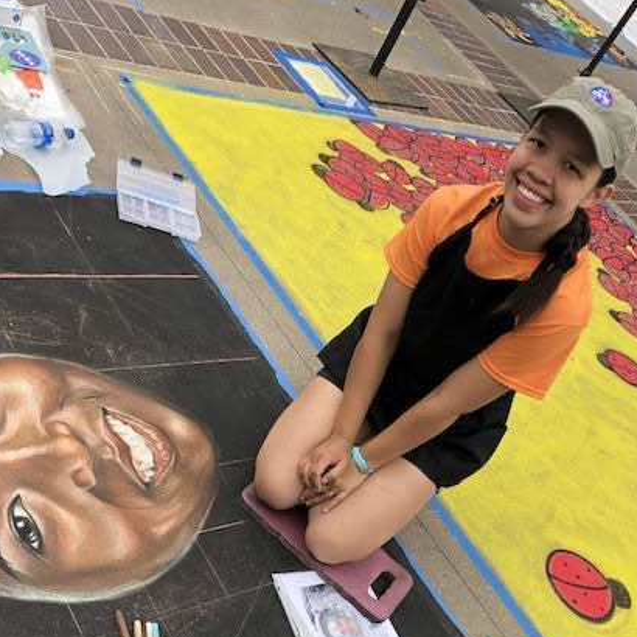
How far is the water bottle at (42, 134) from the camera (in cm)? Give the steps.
Edges: (0, 134), (76, 134)
Real size ≈ 33.4 cm
Apparent size = 76 - 0 = 76 px
Focal length ≈ 810 px
Depth = focal length · real size / apparent size = 810 · 33.4 / 76 = 356.0 cm
